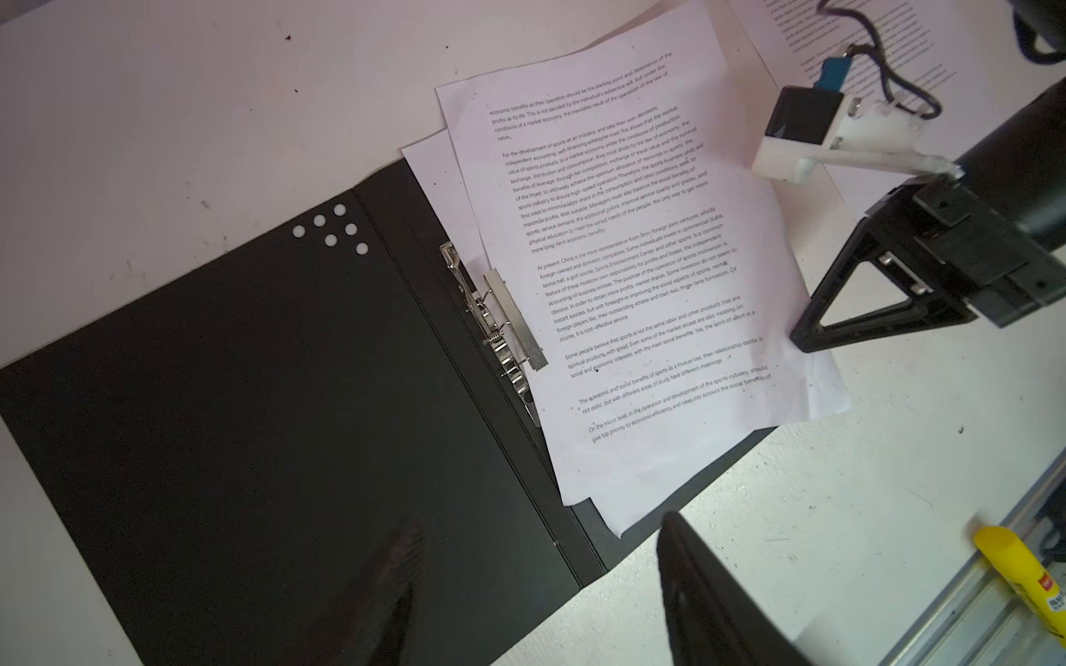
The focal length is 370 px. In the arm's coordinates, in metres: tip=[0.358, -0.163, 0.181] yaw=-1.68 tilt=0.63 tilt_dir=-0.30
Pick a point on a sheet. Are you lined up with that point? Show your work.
Sheet: pixel (627, 216)
Where the gripper would land if lowered straight down: (499, 445)
Error right in the image ≈ 0.098 m
Error up in the image ≈ 0.160 m
Image right, in the arm's axes = (cos(yaw), sin(yaw)) = (cos(-1.68), sin(-1.68)) = (-0.109, -0.994)
Image up, in the arm's axes = (-sin(yaw), cos(yaw)) = (0.994, -0.109)
Move = error right × image right + error up × image up = 0.098 × (-0.109, -0.994) + 0.160 × (0.994, -0.109) = (0.148, -0.115) m
New position = tip + move = (0.358, -0.163) + (0.148, -0.115) = (0.506, -0.278) m
Length of the move = √(0.148² + (-0.115)²) = 0.187 m
Lined up (within 0.02 m)? 0.187 ≥ 0.02, so no
